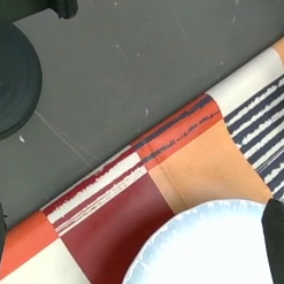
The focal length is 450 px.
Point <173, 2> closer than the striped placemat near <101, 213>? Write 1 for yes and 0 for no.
0
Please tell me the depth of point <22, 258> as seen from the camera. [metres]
Roughly 0.331 metres from the viewpoint.
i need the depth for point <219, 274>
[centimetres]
Estimated at 37.7 centimetres.
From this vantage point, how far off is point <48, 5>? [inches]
About 7.8 inches.
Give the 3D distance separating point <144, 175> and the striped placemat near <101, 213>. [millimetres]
About 49 millimetres.
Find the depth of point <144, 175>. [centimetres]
The camera is 38.0 centimetres from point <144, 175>.
